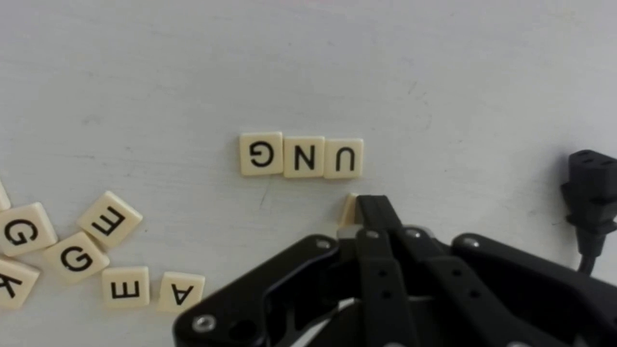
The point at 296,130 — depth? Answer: 161 mm
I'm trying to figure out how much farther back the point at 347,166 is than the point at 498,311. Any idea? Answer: 86 mm
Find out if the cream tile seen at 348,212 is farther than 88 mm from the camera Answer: yep
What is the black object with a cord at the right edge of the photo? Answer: It is a black electrical plug connector on a power cord.
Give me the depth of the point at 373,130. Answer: 169 mm
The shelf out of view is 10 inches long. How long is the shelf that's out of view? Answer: 10 inches
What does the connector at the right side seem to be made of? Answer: Black plastic
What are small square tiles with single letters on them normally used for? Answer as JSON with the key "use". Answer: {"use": "spelling words in a word game"}
